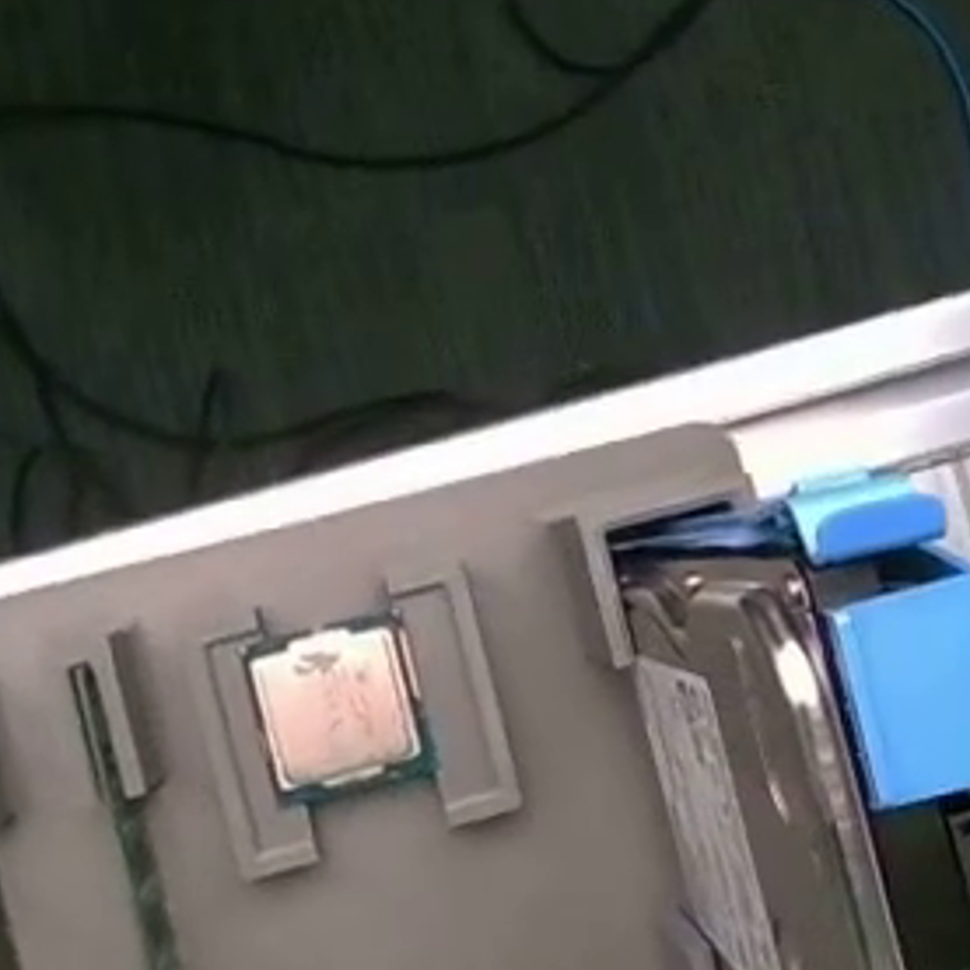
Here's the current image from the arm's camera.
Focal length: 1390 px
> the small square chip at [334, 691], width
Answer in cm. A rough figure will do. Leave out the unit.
3
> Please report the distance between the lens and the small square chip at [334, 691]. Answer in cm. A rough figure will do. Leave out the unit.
31
